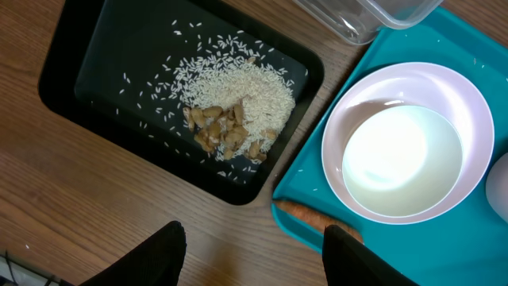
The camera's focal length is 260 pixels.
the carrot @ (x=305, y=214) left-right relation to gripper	Right
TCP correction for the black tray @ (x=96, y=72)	Left by 19.4 cm, up by 1.3 cm
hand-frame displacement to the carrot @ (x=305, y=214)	Right by 6.2 cm, down by 14.2 cm, forward by 17.2 cm
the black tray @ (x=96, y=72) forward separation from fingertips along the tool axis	24.8 cm
